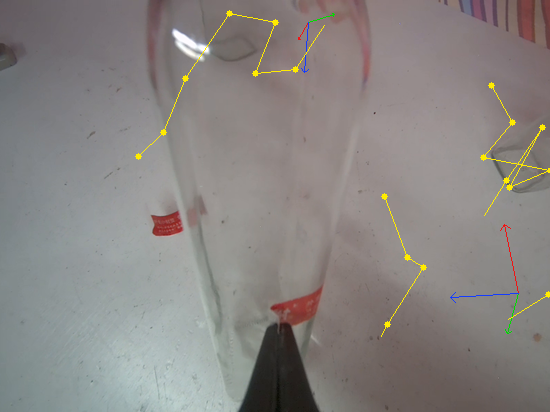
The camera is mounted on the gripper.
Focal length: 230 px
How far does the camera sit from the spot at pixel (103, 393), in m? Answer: 0.180m
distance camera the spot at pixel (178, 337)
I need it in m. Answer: 0.193m
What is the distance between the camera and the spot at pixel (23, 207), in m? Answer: 0.232m
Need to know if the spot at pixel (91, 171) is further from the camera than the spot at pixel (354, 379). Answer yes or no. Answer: yes
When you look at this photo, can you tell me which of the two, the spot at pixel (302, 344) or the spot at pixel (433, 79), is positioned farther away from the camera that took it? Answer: the spot at pixel (433, 79)
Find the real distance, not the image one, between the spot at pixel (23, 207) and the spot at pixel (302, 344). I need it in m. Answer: 0.292m
